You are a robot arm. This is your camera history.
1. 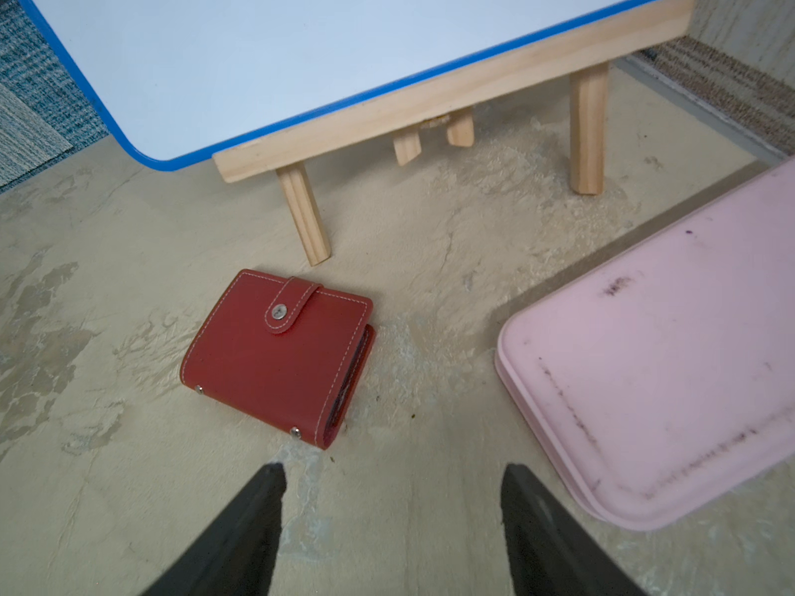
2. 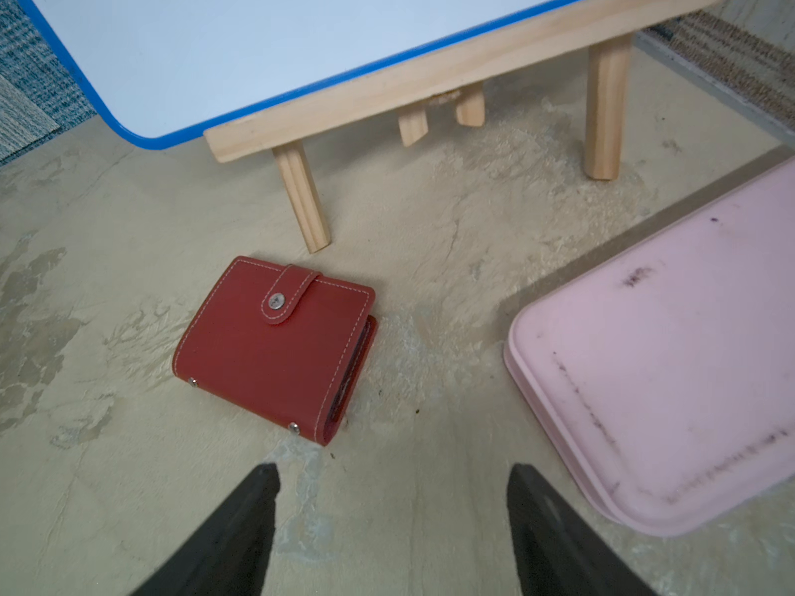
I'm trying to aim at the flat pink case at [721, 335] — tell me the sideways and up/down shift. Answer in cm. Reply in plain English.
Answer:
To aim the arm at the flat pink case at [721, 335], jog it 12.7 centimeters right and 1.7 centimeters up.
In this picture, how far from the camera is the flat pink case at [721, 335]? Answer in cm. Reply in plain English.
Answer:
The camera is separated from the flat pink case at [721, 335] by 13.0 centimeters.
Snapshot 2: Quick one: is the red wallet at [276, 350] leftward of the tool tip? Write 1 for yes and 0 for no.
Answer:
1
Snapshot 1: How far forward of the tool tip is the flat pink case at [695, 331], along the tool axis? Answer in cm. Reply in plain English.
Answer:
In the gripper's forward direction, the gap from the tips to the flat pink case at [695, 331] measures 5.7 centimeters.
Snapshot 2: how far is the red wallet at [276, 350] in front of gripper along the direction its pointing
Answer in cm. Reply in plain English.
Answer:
Projected onto the approach axis, the distance from the fingertips to the red wallet at [276, 350] comes to 9.0 centimeters.
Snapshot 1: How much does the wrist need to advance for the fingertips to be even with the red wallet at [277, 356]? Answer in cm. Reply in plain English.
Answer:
For the fingertips to be even with the red wallet at [277, 356], the arm must advance 9.7 centimeters.
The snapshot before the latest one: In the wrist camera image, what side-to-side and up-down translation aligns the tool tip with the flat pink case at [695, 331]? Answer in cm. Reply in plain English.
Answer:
In the plane normal to the approach direction, the tool must move to align with the flat pink case at [695, 331] by 12.6 centimeters right and 1.3 centimeters up.
